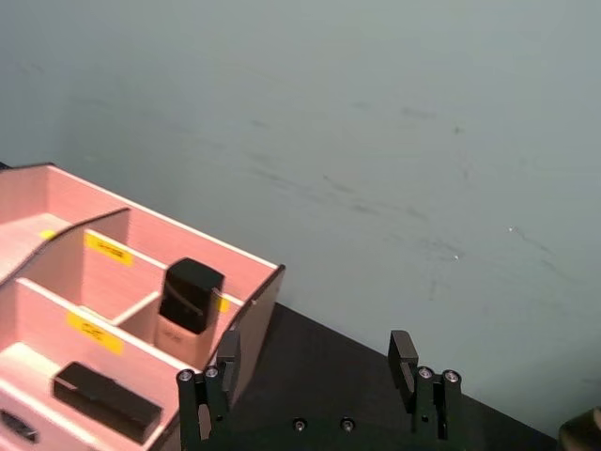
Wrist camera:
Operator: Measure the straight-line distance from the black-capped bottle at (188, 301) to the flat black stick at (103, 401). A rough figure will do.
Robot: 9 centimeters
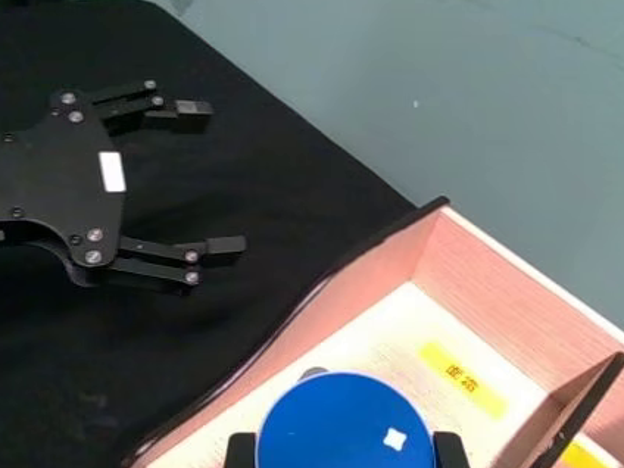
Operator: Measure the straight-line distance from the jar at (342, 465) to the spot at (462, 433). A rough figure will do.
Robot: 12 centimeters
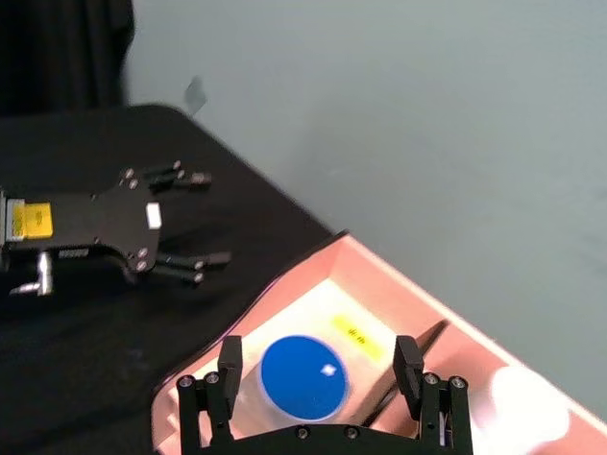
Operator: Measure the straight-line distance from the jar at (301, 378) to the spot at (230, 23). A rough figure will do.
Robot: 55 centimeters
